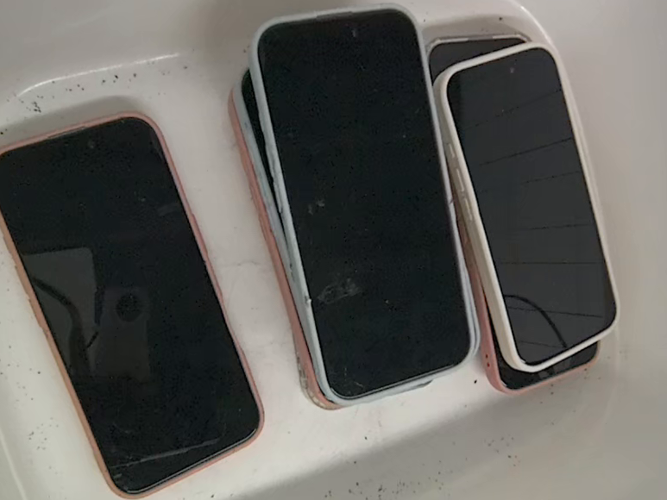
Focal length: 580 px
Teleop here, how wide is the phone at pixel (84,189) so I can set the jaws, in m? 0.073
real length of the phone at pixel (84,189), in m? 0.152
